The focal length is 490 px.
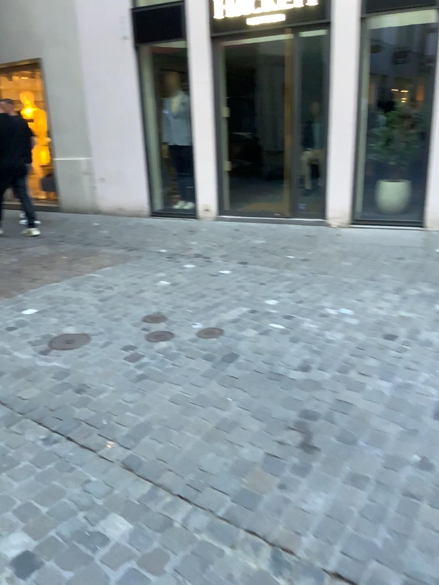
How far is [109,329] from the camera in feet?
10.7

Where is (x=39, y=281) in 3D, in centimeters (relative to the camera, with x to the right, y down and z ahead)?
(-160, -4, 434)

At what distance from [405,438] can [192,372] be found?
1119 millimetres

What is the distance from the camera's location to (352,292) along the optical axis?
377cm

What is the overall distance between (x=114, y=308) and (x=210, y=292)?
756 mm

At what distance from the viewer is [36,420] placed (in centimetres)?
228

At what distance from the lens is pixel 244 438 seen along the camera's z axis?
211 cm

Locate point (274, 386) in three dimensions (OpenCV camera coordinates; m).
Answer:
(0.28, 0.51, 2.49)

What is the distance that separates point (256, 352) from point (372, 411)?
806 mm

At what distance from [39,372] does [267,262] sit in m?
2.51

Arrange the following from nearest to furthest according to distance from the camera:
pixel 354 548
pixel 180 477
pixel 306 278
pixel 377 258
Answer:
pixel 354 548 < pixel 180 477 < pixel 306 278 < pixel 377 258

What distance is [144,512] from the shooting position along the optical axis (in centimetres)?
173

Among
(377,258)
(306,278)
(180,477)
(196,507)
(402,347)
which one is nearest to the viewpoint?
(196,507)

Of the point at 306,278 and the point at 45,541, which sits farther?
the point at 306,278

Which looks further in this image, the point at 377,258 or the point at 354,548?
the point at 377,258

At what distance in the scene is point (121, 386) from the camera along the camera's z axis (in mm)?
2547

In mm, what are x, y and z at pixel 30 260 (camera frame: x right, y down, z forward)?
(-1925, -261, 4977)

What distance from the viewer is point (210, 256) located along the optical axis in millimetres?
4949

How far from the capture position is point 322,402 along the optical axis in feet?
7.64

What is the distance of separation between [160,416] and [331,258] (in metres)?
2.95

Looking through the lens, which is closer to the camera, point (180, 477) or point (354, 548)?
point (354, 548)

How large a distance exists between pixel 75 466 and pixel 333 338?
5.53ft

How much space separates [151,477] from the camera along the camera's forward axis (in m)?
1.90
